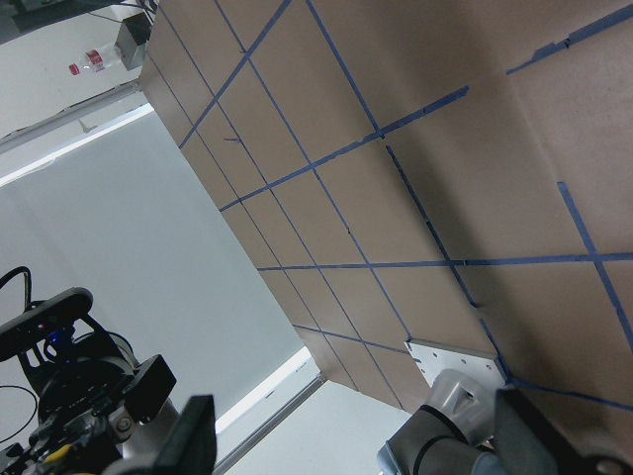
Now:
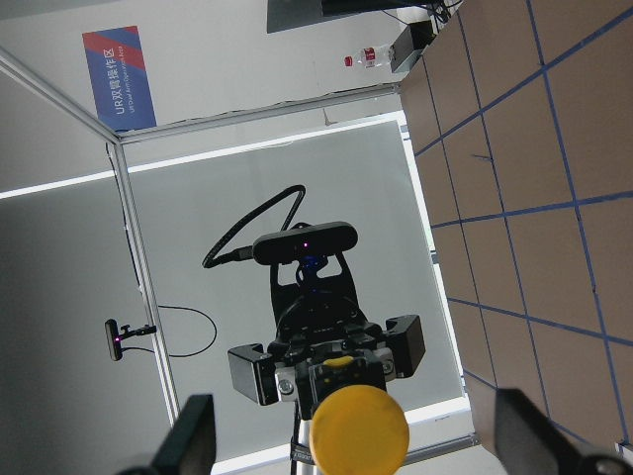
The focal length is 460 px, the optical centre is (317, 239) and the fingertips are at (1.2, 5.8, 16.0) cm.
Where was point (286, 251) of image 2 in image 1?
[25, 338]
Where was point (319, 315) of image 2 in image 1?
[74, 386]
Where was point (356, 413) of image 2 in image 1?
out of view
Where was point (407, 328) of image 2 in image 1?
[143, 376]
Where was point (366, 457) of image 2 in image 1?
out of view
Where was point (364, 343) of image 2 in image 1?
[102, 411]
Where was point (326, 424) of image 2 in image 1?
out of view
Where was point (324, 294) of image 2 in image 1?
[78, 363]
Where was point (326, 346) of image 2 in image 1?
[78, 421]
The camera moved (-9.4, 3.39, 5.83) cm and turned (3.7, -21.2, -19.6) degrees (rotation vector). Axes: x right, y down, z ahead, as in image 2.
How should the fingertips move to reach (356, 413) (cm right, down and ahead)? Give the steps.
Same point in image 1: out of view, so can't triangulate
Depth by eye: about 17.8 cm
Right of the camera = (x - centre x) * depth / focal length = (356 - 317) * 17.8 / 460 = 1.5 cm
Down from the camera = (y - centre y) * depth / focal length = (413 - 239) * 17.8 / 460 = 6.7 cm
From the fingertips = (right, down, depth) - fingertips = (1.5, 6.7, 17.8) - (1.2, 5.8, 16.0) = (0.3, 0.9, 1.8) cm
Between the fingers? no
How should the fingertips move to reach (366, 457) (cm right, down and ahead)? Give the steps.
Same point in image 1: out of view, so can't triangulate
Depth by eye: about 17.9 cm
Right of the camera = (x - centre x) * depth / focal length = (366 - 317) * 17.9 / 460 = 1.9 cm
Down from the camera = (y - centre y) * depth / focal length = (457 - 239) * 17.9 / 460 = 8.5 cm
From the fingertips = (right, down, depth) - fingertips = (1.9, 8.5, 17.9) - (1.2, 5.8, 16.0) = (0.7, 2.7, 1.9) cm
Between the fingers? no
